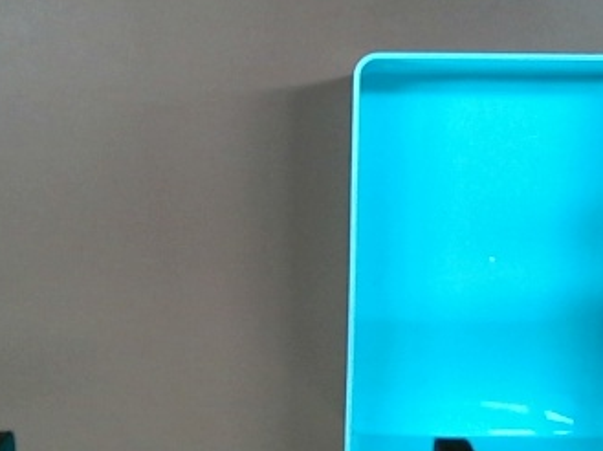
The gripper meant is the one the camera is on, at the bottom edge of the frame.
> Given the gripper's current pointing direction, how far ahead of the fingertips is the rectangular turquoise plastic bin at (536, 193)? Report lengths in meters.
0.392 meters
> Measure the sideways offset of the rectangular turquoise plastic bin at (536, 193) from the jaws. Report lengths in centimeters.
21.7 centimeters right
